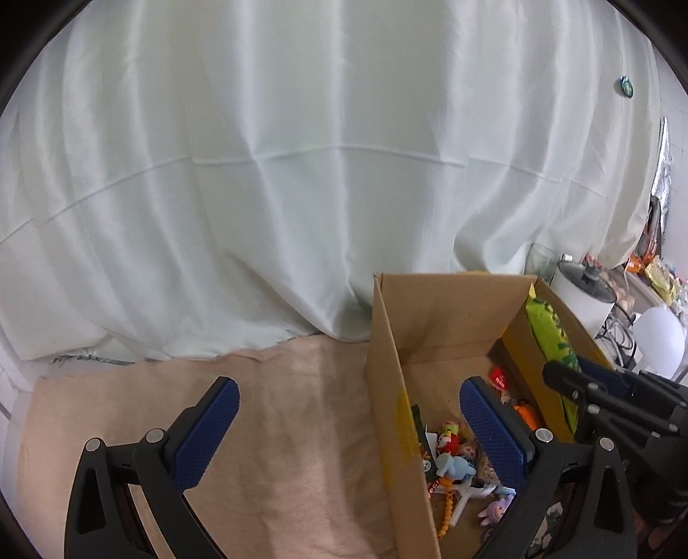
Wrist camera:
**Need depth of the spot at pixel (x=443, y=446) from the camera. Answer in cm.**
That's 24.5 cm.

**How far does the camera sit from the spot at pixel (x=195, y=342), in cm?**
Somewhere near 38.2 cm.

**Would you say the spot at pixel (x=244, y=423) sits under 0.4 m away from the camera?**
yep

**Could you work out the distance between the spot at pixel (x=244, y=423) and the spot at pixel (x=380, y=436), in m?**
About 0.173 m, straight-line.

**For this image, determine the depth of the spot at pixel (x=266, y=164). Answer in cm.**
It's roughly 20.5 cm from the lens.

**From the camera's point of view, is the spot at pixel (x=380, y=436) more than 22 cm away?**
yep

